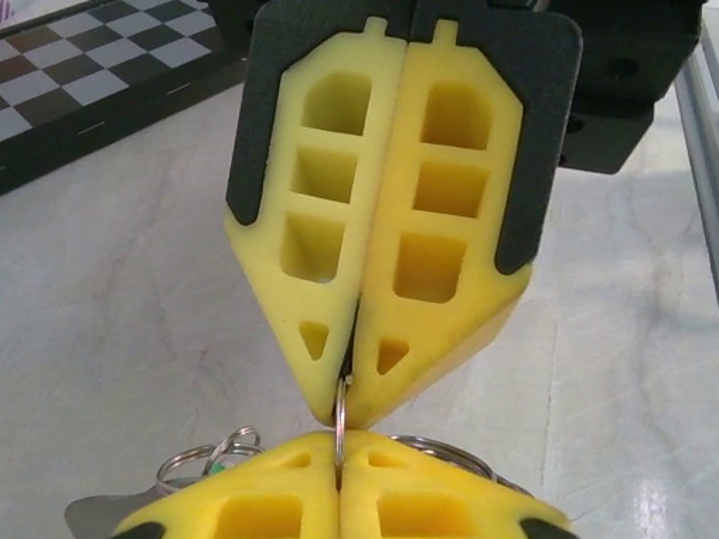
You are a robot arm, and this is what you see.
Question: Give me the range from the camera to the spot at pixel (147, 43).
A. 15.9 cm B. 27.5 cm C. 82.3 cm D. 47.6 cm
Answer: D

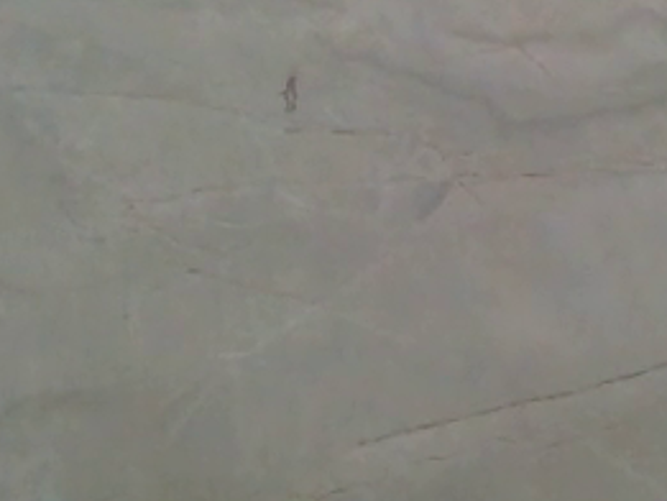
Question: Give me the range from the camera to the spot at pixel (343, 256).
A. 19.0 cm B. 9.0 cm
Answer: A

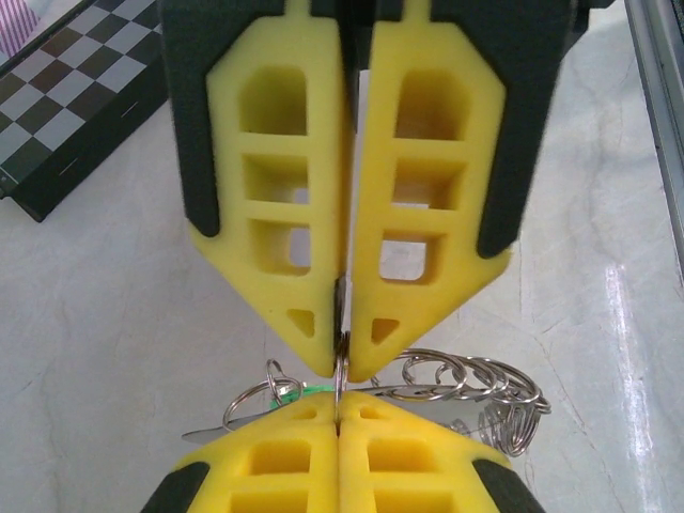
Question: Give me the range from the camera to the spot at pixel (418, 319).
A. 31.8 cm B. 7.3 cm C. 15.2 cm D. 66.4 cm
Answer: B

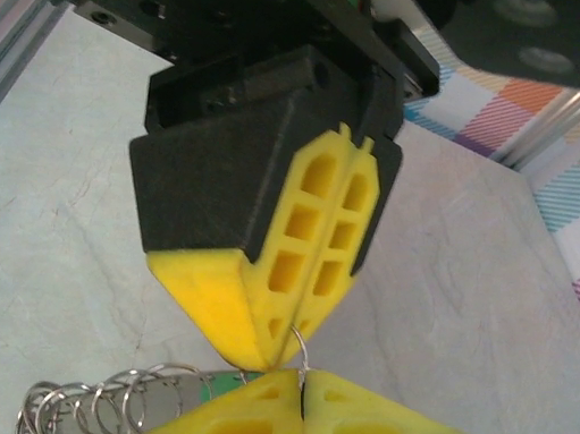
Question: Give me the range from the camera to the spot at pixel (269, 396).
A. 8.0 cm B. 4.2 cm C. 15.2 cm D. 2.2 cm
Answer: A

